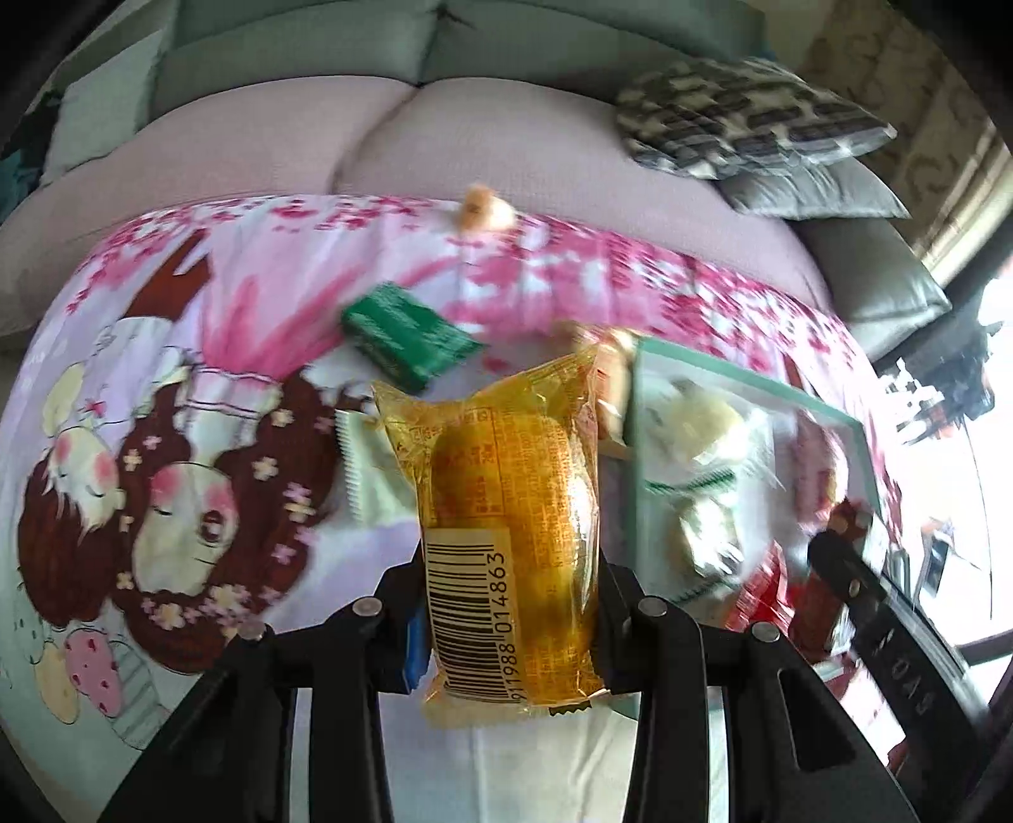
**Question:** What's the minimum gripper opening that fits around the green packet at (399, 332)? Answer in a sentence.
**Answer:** Width-wise, the green packet at (399, 332) comes in at 1.8 inches.

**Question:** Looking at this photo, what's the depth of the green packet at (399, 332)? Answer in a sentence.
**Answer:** The distance between the lens and the green packet at (399, 332) is 8.4 inches.

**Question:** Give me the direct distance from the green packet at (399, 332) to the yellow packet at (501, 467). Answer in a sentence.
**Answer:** The 3D distance between the green packet at (399, 332) and the yellow packet at (501, 467) comes to 6.4 inches.

